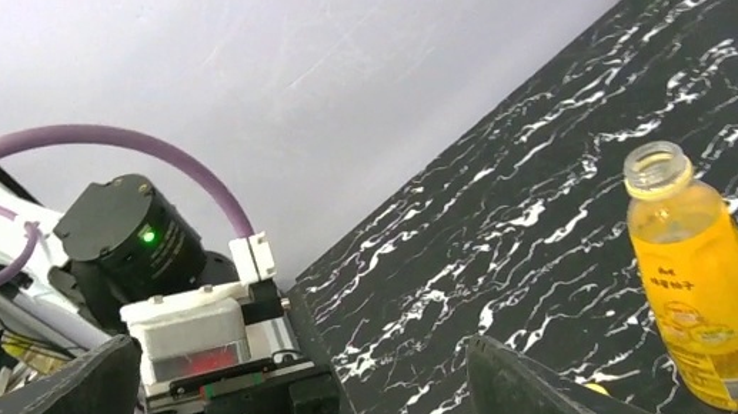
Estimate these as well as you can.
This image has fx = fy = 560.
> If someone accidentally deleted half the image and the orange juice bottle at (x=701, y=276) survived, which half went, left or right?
left
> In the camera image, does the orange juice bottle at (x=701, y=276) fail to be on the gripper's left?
yes
